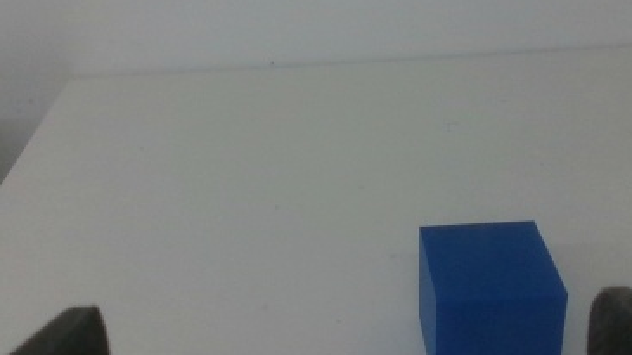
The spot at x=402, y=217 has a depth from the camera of 44 centimeters.
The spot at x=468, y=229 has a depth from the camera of 33 centimeters.
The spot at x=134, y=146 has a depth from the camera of 53 centimeters.
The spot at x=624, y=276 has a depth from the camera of 38 centimeters.
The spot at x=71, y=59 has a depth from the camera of 62 centimeters.
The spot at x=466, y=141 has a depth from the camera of 51 centimeters.
